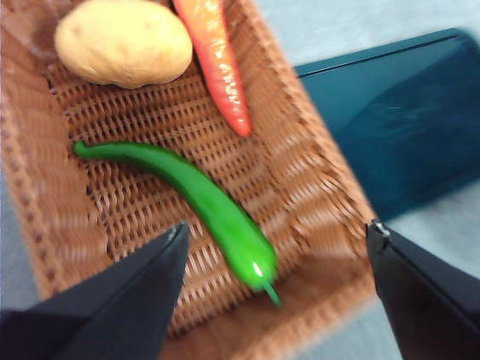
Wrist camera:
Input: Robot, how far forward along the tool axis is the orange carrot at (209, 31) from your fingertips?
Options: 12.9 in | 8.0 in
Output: 8.0 in
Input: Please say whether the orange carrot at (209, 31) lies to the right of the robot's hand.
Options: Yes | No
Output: No
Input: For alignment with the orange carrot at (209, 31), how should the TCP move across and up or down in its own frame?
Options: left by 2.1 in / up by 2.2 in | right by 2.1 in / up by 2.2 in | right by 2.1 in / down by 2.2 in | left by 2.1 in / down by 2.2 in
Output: left by 2.1 in / up by 2.2 in
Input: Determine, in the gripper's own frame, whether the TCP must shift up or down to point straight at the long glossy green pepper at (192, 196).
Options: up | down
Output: down
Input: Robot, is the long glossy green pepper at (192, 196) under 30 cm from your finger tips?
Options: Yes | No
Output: Yes
